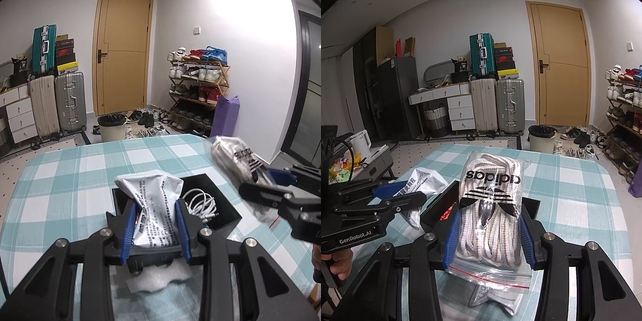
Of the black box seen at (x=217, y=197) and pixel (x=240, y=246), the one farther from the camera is the black box seen at (x=217, y=197).
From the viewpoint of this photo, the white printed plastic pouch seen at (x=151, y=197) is 12.4 cm away.
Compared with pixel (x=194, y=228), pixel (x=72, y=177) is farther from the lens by 26.6 cm.
